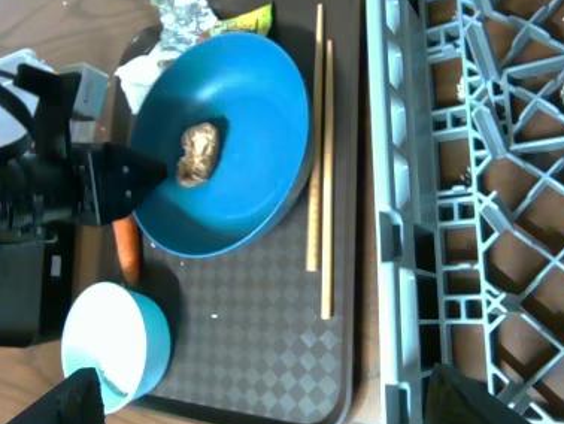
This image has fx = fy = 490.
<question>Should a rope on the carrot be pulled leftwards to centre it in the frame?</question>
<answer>no</answer>
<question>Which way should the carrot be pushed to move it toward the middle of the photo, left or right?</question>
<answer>right</answer>
